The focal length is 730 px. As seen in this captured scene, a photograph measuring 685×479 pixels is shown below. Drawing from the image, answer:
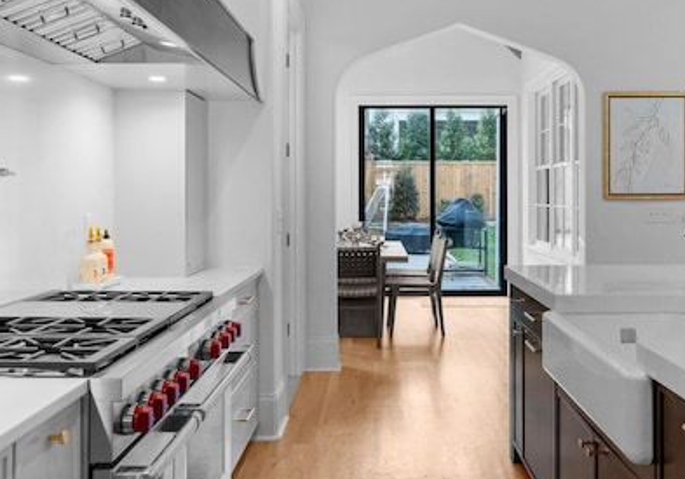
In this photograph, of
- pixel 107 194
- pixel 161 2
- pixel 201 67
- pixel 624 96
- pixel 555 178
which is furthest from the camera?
pixel 555 178

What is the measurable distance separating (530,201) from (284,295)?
411 cm

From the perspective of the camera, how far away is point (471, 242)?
850 centimetres

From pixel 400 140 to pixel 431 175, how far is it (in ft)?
1.79

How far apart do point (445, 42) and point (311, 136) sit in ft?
12.2

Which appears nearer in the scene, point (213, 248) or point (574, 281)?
point (574, 281)

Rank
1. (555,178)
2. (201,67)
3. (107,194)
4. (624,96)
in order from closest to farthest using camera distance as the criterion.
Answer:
(201,67)
(107,194)
(624,96)
(555,178)

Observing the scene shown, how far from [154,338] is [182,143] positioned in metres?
1.46

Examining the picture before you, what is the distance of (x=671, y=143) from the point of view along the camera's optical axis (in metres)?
4.86

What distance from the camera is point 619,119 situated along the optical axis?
487 centimetres

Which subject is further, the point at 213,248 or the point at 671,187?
the point at 671,187

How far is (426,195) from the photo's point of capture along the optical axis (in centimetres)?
847

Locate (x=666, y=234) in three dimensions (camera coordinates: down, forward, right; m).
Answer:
(-0.04, 4.89, 2.22)

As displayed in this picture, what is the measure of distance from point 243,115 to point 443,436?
1.87 m

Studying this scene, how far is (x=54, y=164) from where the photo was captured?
2688mm

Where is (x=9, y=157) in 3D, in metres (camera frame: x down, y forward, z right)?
(-0.26, 2.36, -1.05)

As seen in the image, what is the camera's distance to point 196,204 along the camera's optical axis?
3469 millimetres

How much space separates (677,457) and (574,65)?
3.97 m

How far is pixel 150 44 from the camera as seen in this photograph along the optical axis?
101 inches

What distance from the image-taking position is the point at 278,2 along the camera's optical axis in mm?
3842

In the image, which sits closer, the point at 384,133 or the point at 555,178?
the point at 555,178

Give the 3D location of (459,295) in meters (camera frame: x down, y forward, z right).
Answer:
(0.64, 8.44, 1.36)

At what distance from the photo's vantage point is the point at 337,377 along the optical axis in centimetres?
482
